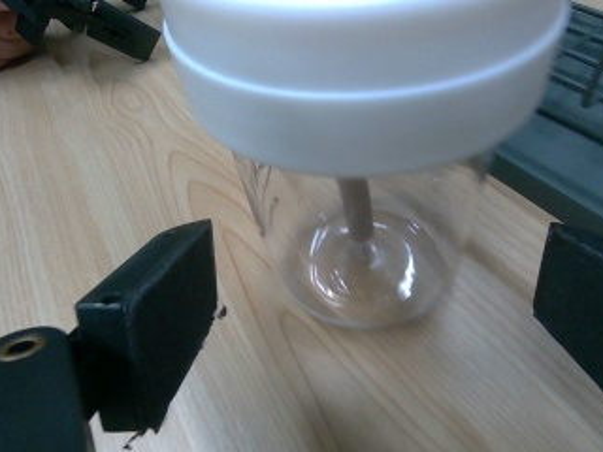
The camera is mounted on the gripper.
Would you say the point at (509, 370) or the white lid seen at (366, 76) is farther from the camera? The point at (509, 370)
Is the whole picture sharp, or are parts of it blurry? Parts of it are a little blurry, and the image looks soft overall.
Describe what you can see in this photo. A clear container with a white top stands on a light wood-grain surface, between two dark gripper fingers. Part of a dark rack or tray shows at the upper right, and some black parts are at the upper left.
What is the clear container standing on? A wood-grain surface
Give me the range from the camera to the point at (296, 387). ~137 mm
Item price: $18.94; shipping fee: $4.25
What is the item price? $18.94
